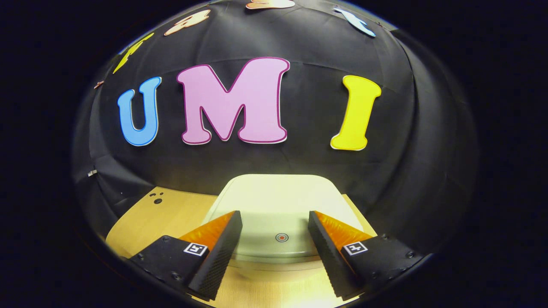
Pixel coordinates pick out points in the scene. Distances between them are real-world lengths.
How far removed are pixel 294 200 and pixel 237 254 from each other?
125mm

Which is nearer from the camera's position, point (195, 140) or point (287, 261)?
point (287, 261)

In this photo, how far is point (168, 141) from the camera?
1.297 feet

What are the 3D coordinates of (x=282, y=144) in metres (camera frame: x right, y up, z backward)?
(0.027, 0.047, -0.425)

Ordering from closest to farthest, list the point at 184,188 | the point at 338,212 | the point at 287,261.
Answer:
the point at 287,261
the point at 338,212
the point at 184,188

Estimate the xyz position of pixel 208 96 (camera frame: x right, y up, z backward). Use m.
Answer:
(-0.190, 0.204, -0.331)

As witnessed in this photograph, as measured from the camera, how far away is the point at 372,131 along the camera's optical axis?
1.309ft

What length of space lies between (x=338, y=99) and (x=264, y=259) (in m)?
0.45

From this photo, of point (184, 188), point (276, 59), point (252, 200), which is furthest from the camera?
point (184, 188)

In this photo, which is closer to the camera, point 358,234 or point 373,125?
point 358,234

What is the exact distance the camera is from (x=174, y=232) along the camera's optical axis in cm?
33.6

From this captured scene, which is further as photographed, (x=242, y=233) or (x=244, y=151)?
(x=244, y=151)

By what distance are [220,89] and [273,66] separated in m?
0.16

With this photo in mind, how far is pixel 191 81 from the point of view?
0.30m

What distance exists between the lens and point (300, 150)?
438 millimetres

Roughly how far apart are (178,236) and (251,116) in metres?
0.54

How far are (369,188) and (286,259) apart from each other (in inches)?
24.74

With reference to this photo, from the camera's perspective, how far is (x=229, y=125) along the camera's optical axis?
15.01 inches

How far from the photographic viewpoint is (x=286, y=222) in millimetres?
154

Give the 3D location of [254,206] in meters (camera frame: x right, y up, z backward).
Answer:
(-0.028, -0.078, -0.184)

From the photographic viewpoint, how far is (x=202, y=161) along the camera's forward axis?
449 millimetres

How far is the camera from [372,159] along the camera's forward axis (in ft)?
1.51

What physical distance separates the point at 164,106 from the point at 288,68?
16.79 inches
